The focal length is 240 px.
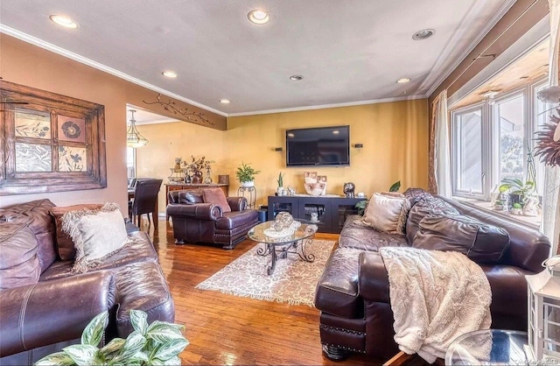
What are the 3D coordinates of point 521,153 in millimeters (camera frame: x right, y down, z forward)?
(2303, -280, 2289)

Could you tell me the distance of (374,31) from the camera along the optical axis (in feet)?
7.20

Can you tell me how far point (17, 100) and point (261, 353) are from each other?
9.93 ft

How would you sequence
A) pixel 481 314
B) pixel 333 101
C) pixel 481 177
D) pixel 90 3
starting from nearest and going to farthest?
1. pixel 481 314
2. pixel 90 3
3. pixel 481 177
4. pixel 333 101

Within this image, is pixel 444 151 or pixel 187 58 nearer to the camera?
pixel 187 58

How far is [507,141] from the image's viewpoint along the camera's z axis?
98.3 inches

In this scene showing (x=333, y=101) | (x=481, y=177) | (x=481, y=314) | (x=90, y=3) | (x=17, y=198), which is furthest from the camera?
(x=333, y=101)

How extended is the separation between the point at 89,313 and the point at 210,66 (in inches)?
107

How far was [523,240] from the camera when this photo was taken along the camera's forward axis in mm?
1355

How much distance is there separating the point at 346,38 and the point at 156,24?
1.71m

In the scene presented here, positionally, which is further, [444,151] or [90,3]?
[444,151]

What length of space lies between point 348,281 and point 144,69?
10.7 ft

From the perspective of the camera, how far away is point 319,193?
4785 mm

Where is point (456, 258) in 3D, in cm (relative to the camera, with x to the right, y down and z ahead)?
(102, 44, 139)

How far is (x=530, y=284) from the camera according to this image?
97 cm

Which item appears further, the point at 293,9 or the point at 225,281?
the point at 225,281

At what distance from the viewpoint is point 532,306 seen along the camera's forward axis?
1.00 metres

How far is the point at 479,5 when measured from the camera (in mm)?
1856

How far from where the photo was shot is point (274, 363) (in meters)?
1.45

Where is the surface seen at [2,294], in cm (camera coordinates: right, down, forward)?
(-123, 49, 106)

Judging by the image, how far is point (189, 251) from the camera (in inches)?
138

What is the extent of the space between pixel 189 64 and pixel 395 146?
369cm

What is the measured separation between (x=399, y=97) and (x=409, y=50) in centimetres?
190
